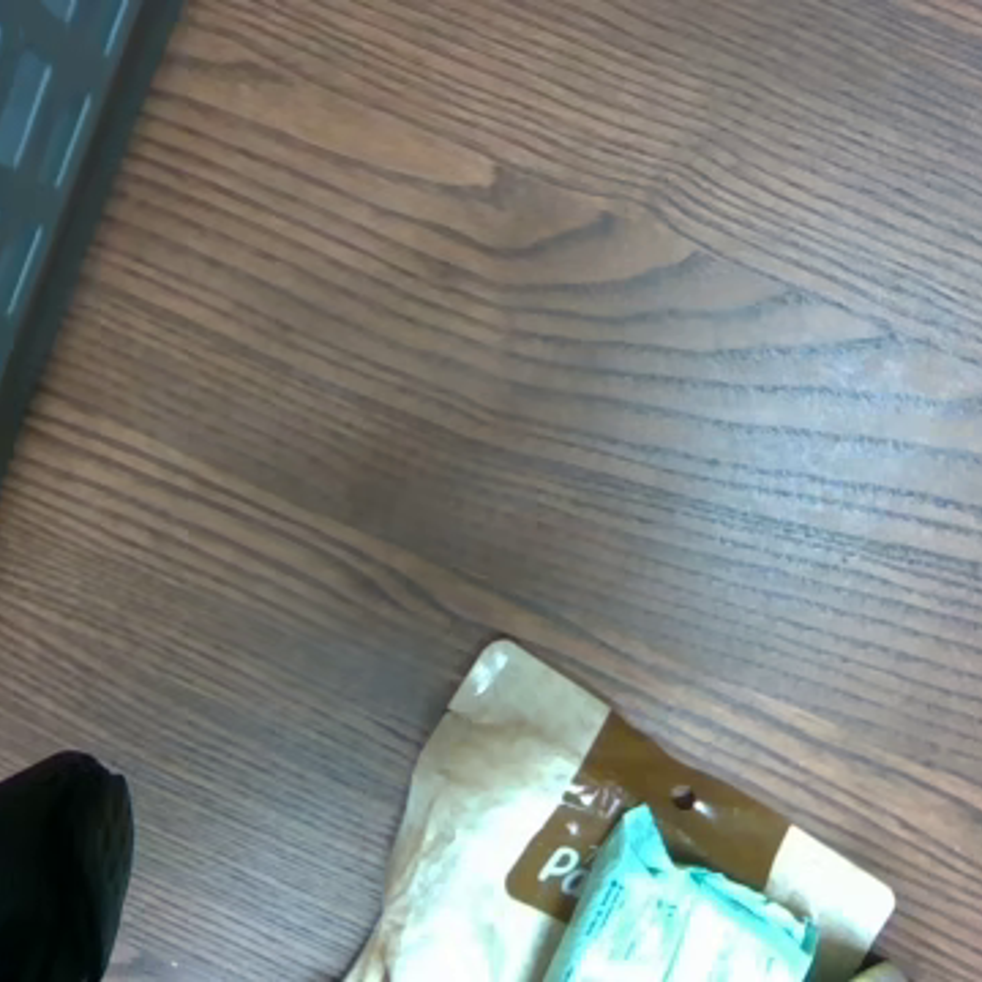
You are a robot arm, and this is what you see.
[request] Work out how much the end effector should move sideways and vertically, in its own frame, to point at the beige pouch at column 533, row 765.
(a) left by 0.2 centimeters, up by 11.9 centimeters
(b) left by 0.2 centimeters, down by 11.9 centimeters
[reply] (b) left by 0.2 centimeters, down by 11.9 centimeters
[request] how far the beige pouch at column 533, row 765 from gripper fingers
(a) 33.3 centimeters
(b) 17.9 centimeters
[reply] (b) 17.9 centimeters
